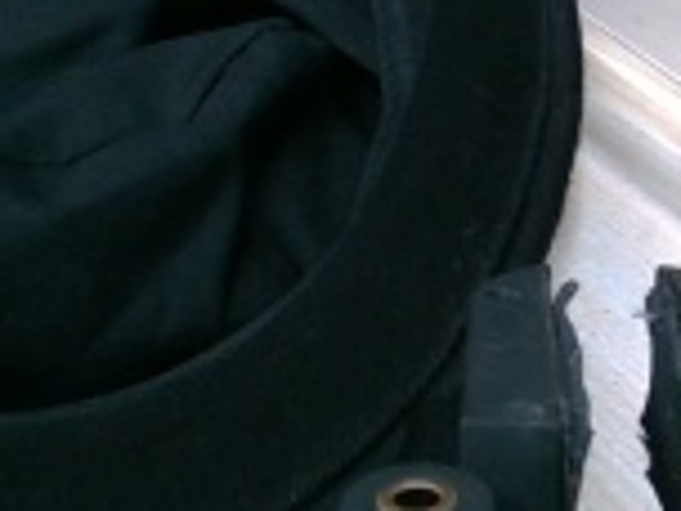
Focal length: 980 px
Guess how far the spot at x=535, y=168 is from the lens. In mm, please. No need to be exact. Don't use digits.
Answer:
one hundred ninety-one millimetres
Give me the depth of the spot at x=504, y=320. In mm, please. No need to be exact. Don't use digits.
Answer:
ninety-three millimetres
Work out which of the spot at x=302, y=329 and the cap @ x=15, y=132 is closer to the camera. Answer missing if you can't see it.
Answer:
the spot at x=302, y=329
